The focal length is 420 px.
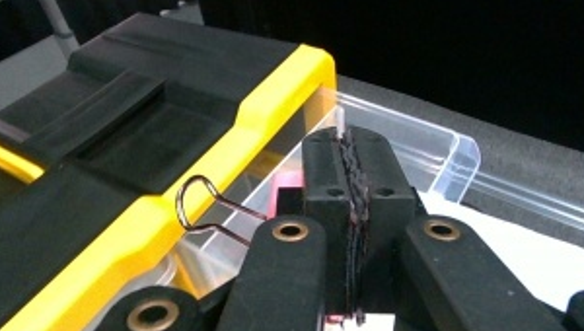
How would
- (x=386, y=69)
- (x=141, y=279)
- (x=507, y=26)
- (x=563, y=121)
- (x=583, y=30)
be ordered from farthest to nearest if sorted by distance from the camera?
(x=386, y=69)
(x=563, y=121)
(x=507, y=26)
(x=583, y=30)
(x=141, y=279)

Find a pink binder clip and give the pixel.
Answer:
(277, 189)

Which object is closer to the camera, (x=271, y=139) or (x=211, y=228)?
(x=211, y=228)

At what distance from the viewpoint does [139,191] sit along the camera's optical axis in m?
0.174

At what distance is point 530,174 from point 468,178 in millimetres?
1283

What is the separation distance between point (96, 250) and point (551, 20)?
4.019ft

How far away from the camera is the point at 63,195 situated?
17.6 centimetres

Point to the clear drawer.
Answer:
(419,150)

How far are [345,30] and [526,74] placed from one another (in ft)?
1.920

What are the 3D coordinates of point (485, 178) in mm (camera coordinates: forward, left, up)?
(1313, -609, -39)

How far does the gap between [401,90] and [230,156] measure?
1.378 meters

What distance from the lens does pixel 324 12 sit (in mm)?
1424

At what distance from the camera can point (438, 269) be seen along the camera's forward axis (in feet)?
0.213

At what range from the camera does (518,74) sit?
1193mm

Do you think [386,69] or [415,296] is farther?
[386,69]

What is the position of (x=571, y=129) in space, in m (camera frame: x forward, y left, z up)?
(1.225, -0.830, 0.107)

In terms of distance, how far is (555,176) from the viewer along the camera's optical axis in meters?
1.275

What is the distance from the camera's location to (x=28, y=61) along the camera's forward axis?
4.687ft

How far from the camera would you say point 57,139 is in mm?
202
